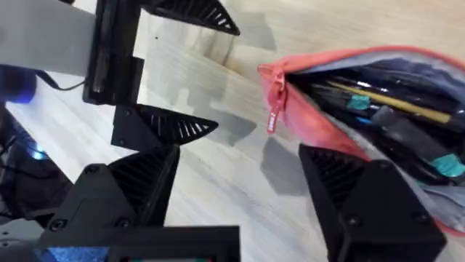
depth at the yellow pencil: 22.4 cm.
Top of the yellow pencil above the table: 4.1 cm.
